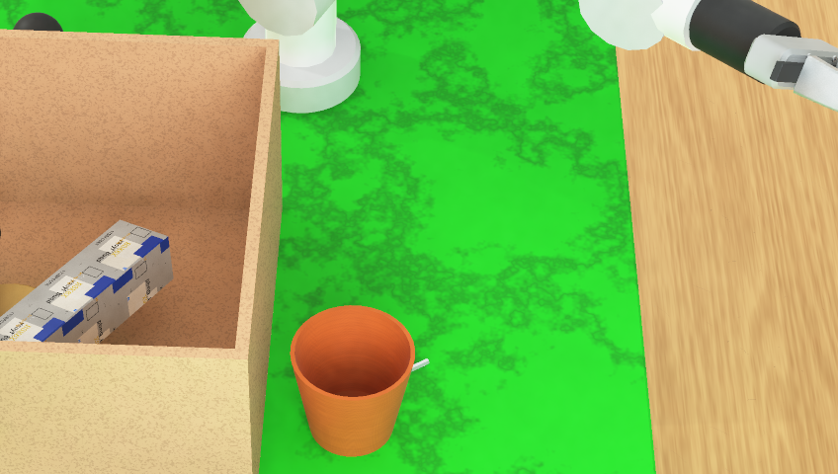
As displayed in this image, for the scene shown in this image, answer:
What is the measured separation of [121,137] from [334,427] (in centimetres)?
29.4

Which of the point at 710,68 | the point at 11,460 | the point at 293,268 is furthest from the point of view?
the point at 710,68

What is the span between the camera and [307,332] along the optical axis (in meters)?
1.429

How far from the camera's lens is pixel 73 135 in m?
1.550

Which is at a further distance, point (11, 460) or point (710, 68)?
point (710, 68)

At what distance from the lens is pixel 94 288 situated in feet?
4.712

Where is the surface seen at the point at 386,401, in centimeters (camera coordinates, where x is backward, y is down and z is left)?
(-139.7, 11.0, 2.2)

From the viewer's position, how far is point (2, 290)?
1.491m

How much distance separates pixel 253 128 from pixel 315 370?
201 millimetres

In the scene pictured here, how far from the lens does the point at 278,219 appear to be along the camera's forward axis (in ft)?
5.119

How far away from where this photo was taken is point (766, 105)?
2.831 meters

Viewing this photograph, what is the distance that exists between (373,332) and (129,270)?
176mm

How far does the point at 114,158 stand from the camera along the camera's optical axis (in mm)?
1566

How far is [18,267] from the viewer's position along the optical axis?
155.4 centimetres

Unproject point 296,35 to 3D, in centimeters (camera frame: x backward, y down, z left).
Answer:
(-162.5, -15.8, 9.5)

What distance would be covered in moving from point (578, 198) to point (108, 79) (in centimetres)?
37.9

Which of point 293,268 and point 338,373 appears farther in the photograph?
point 293,268
